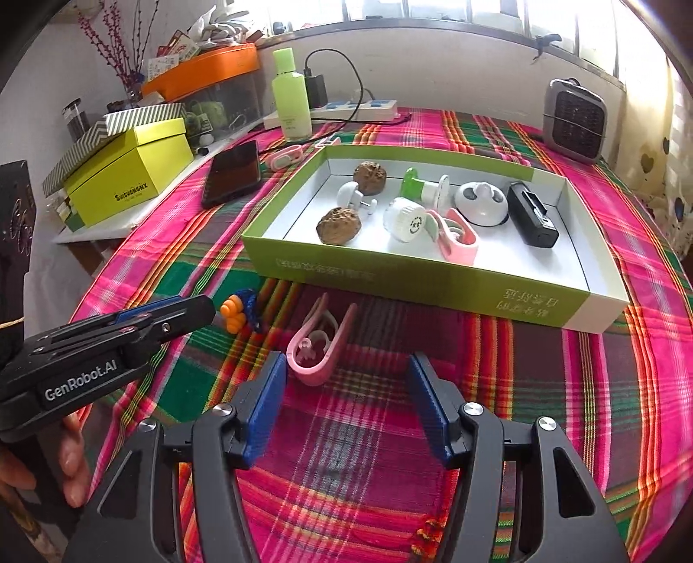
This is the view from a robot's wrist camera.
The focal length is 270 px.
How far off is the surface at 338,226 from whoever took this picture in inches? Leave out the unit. 6.5
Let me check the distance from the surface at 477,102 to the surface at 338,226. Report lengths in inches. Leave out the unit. 22.1
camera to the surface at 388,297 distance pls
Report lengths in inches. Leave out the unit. 5.9
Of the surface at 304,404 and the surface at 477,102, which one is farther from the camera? surface at 477,102
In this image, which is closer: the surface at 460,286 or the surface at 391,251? surface at 460,286
